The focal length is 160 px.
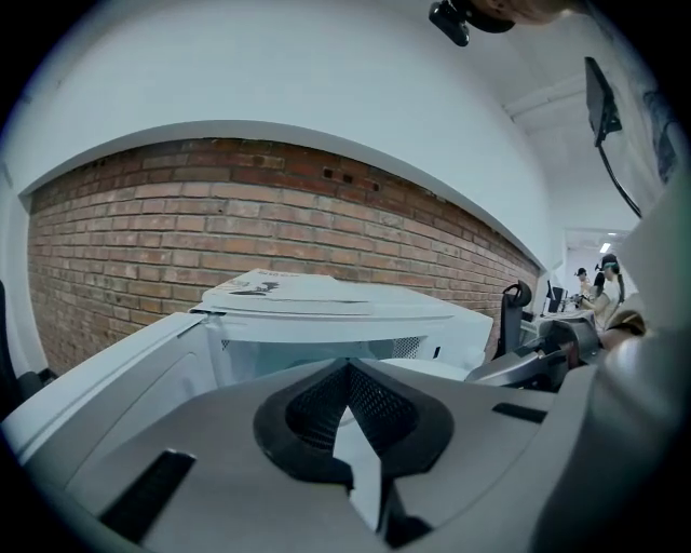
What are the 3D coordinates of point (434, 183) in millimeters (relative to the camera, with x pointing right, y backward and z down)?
(355, -556, -384)

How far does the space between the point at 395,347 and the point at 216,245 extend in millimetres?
597

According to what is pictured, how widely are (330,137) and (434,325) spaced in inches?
21.81

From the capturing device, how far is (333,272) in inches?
23.27

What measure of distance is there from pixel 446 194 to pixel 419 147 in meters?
0.259

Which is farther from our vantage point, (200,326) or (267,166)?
(267,166)

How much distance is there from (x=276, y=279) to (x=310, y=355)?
255 millimetres

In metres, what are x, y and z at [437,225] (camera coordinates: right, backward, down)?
(0.453, -0.726, -0.263)

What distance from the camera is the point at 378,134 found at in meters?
0.423

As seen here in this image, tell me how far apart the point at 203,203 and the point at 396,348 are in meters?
0.703

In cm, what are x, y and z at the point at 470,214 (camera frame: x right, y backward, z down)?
(74.1, -80.3, -38.3)

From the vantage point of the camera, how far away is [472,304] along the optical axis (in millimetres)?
928

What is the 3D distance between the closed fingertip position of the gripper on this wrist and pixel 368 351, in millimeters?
327

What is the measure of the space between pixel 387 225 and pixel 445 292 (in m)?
0.504

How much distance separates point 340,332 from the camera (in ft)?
0.606

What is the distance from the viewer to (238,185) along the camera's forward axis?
0.442m

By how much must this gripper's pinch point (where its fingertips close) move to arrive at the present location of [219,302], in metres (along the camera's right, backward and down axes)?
(-0.136, -0.030, -0.028)

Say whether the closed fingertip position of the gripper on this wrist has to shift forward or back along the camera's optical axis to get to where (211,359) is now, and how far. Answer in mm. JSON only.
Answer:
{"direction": "forward", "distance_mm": 21}

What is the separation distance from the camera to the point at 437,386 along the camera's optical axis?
65mm

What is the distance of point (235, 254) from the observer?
47.5 centimetres

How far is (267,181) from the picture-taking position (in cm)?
47.2

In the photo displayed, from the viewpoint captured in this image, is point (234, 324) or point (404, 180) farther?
point (404, 180)

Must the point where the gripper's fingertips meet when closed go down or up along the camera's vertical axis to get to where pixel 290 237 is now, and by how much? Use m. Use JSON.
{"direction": "up", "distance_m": 0.193}

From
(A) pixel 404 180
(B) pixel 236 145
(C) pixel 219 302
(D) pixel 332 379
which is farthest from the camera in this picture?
(A) pixel 404 180

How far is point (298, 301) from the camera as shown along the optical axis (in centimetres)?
16.5

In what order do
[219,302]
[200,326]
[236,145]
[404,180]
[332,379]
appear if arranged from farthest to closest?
[404,180] > [236,145] > [219,302] > [200,326] > [332,379]
